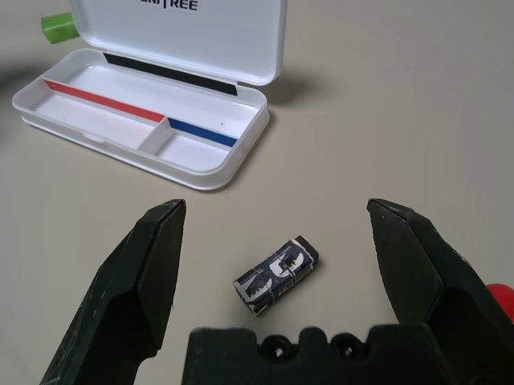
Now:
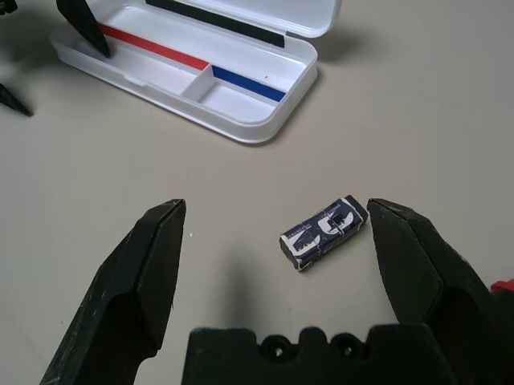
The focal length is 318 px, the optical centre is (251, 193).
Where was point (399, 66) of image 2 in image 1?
[345, 106]
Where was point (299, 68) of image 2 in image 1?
[251, 113]
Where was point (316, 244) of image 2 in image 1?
[268, 288]
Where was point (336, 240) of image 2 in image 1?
[288, 282]
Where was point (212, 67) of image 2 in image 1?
[168, 120]
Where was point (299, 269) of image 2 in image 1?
[256, 314]
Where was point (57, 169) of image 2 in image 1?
[14, 231]
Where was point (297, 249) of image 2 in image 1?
[250, 295]
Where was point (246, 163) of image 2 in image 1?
[202, 210]
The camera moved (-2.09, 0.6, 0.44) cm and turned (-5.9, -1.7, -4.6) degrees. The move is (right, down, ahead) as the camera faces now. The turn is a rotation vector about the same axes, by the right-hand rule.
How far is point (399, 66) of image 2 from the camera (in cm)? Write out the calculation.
Same point in image 1: (345, 106)
Lens distortion: small
With the camera's turn undone = (345, 106) rotated by (5.9, 1.7, 4.6) degrees = (367, 77)
Shift in x = 367 − 399 = -32 px
Pixels from centre = 367 − 251 = 116 px
Depth = (focal length × move right − pixels from centre × move ahead) / shift = (318 × (-2.09) − 116 × 0.44) / (-32) = (-664.62 − 51.04) / (-32) = -715.66 / (-32) = 22.4 cm
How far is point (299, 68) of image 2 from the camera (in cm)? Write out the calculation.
Same point in image 1: (251, 113)
Lens distortion: small
With the camera's turn undone = (251, 113) rotated by (5.9, 1.7, 4.6) degrees = (269, 78)
Shift in x = 269 − 299 = -30 px
Pixels from centre = 269 − 251 = 18 px
Depth = (focal length × move right − pixels from centre × move ahead) / shift = (318 × (-2.09) − 18 × 0.44) / (-30) = (-664.62 − 7.92) / (-30) = -672.54 / (-30) = 22.4 cm
